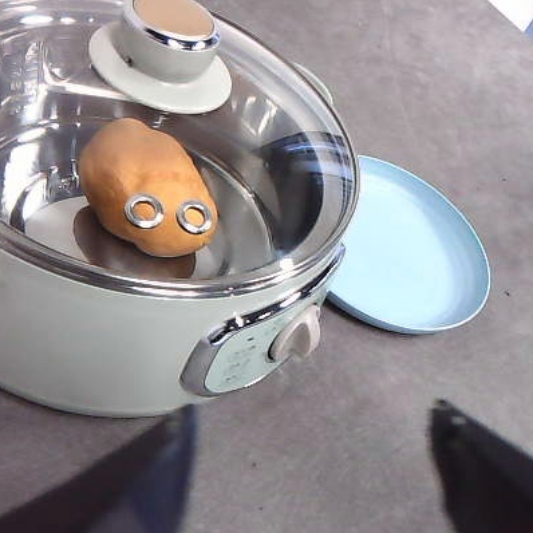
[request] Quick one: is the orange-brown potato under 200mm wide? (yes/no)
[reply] Yes.
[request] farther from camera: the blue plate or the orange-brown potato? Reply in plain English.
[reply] Between the blue plate and the orange-brown potato, the more distant from the lens is the blue plate.
